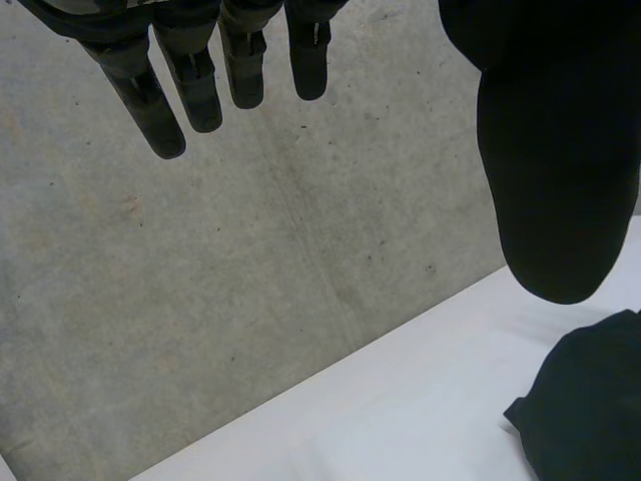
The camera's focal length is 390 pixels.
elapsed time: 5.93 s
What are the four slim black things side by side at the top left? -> The fingers of a robot hand
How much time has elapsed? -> The elapsed time is 5.93 seconds.
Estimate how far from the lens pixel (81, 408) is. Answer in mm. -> 626 millimeters
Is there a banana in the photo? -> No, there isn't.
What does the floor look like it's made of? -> Grey concrete
